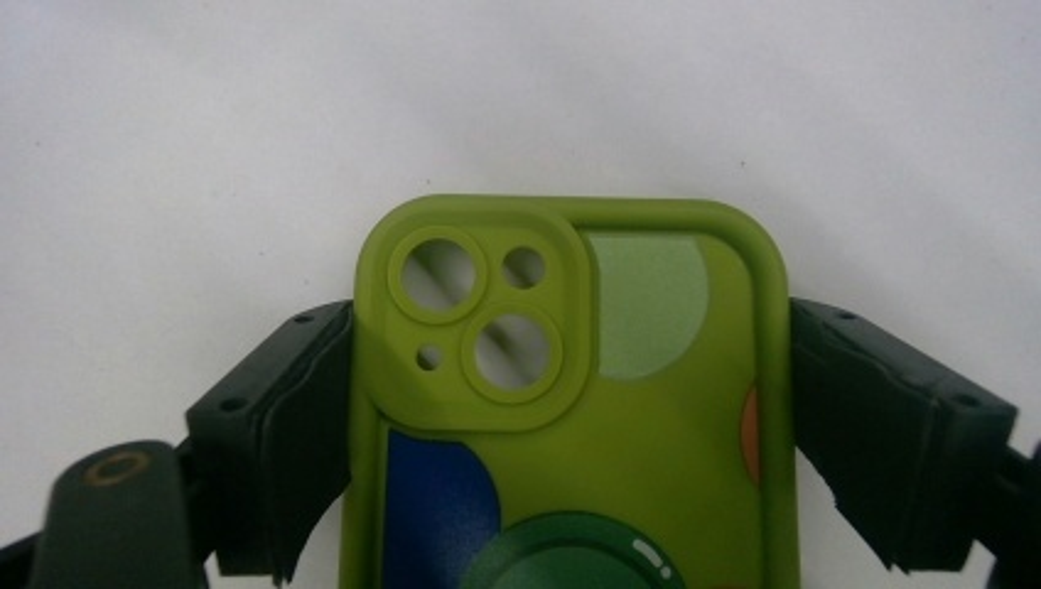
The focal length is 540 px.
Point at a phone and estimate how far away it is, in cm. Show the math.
Location: (573, 447)
Opposite edges: (352, 392), (789, 392)
Size in pixels = 789 - 352 = 437 px
Actual size ~ 6.7 cm
Depth = focal length * actual size / size in pixels = 540 * 6.7 / 437 = 8.3 cm
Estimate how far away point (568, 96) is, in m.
0.112
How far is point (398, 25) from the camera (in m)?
0.114
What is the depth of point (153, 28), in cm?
11.3
